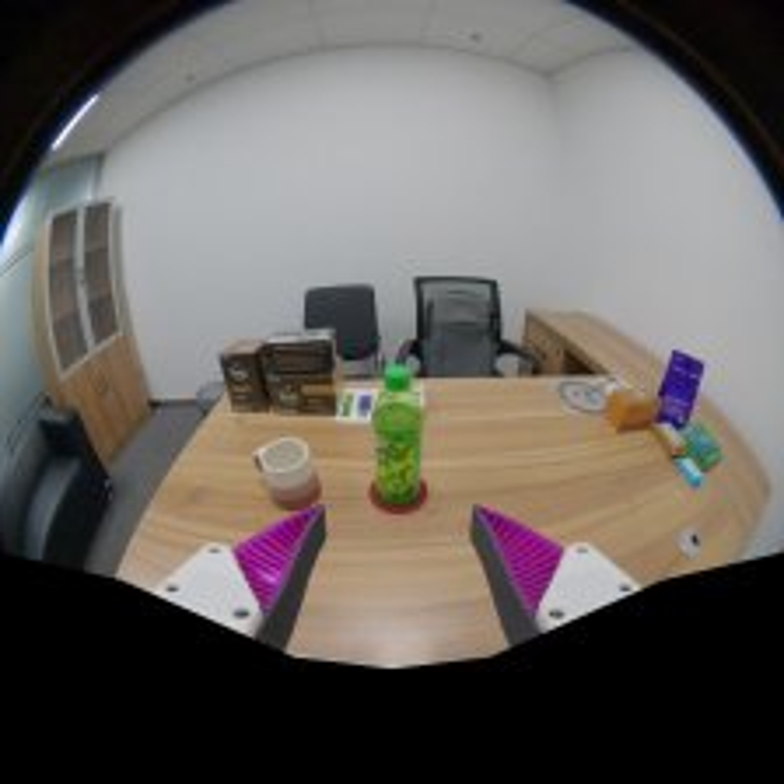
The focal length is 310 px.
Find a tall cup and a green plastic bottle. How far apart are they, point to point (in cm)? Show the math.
Tall cup: pixel (285, 484), depth ≈ 38.7 cm
Green plastic bottle: pixel (397, 411), depth ≈ 34.2 cm
Gap across the image ≈ 18.6 cm
Depth gap = 38.7 − 34.2 = 4.5 cm
Total distance = √(gap across the image² + depth gap²) = √(18.6² + 4.5²) = 19.1 cm
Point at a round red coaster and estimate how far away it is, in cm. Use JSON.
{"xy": [376, 498], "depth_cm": 42.7}
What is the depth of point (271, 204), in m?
1.409
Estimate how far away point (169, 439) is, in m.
1.677
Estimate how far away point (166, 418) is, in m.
1.892
